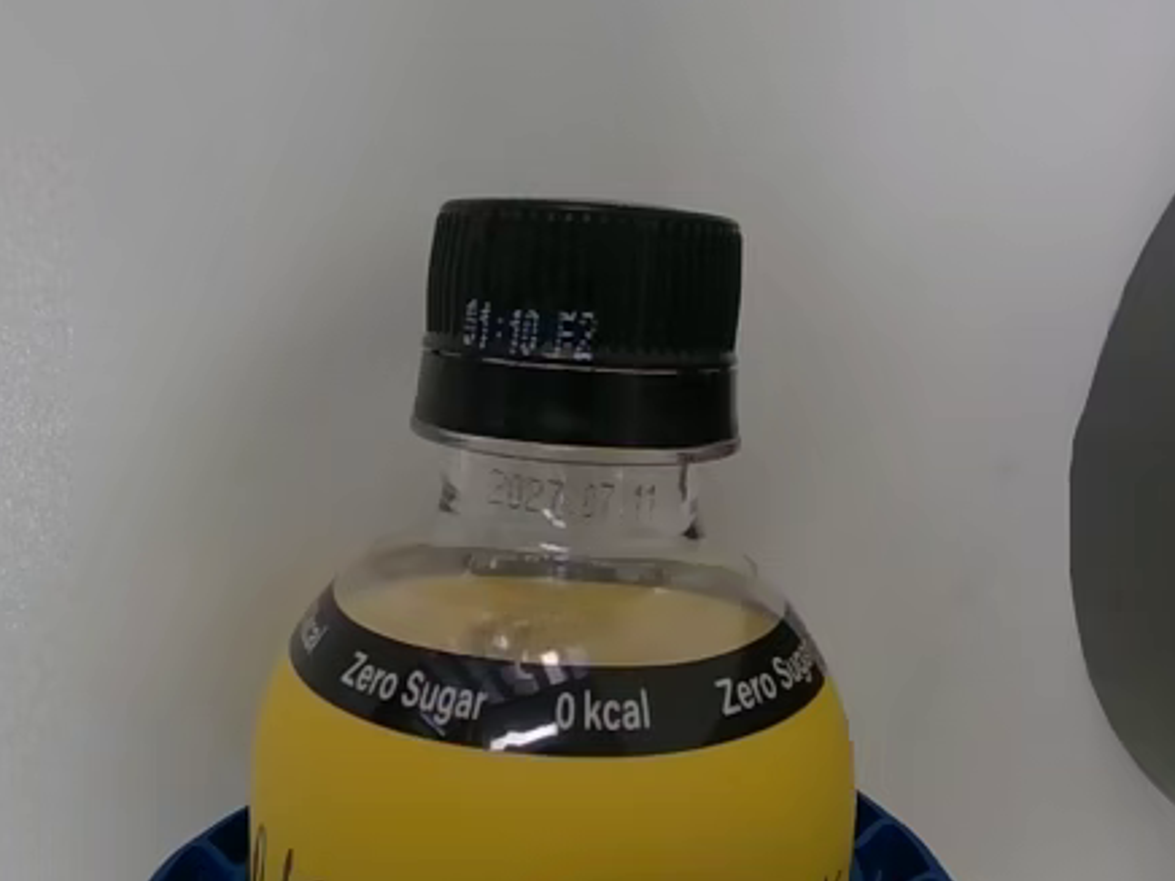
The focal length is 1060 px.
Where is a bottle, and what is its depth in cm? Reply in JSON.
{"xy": [548, 863], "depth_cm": 9.6}
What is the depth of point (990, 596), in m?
0.176
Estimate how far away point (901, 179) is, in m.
0.156
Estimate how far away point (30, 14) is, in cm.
11.7
